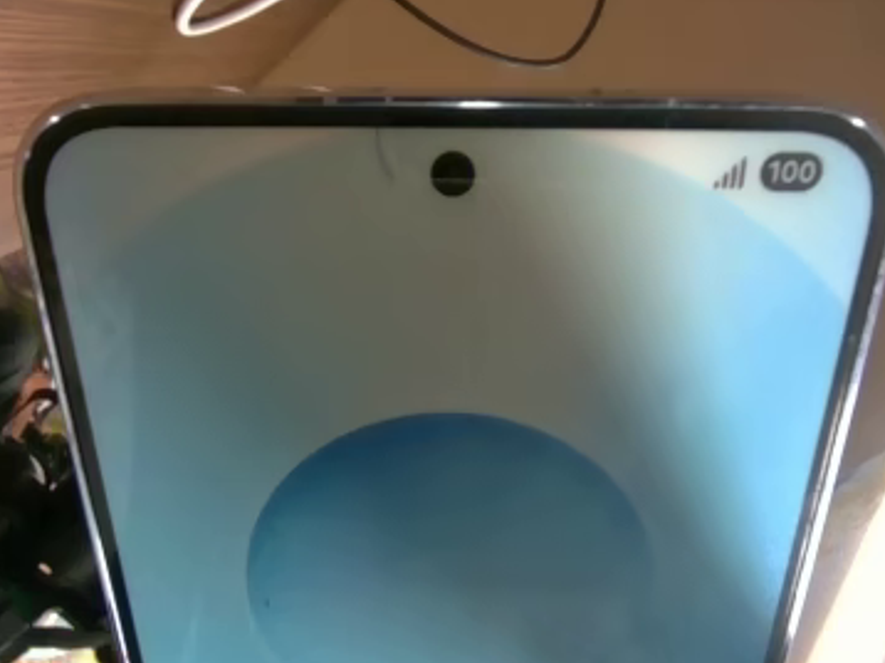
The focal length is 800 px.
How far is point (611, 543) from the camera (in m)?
0.077
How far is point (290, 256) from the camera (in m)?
0.067
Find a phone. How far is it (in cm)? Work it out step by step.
Location: (456, 332)
Opposite edges: (80, 482), (829, 482)
Span in the image = 829 − 80 = 749 px
Real span ≈ 7.0 cm
Depth = focal length × real span ÷ span in the image = 800 × 7.0 ÷ 749 = 7.5 cm
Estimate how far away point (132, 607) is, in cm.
8.1
